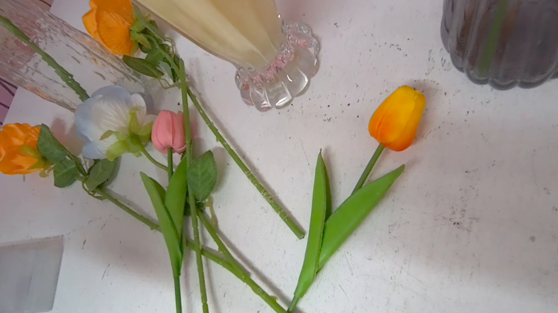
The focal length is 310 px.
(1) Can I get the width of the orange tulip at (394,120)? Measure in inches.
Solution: 1.3 inches.
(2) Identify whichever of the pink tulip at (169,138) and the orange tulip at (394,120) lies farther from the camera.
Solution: The pink tulip.
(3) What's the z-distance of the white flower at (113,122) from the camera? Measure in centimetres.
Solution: 32.4 centimetres.
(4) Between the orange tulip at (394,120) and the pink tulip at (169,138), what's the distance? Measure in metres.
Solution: 0.228 metres.
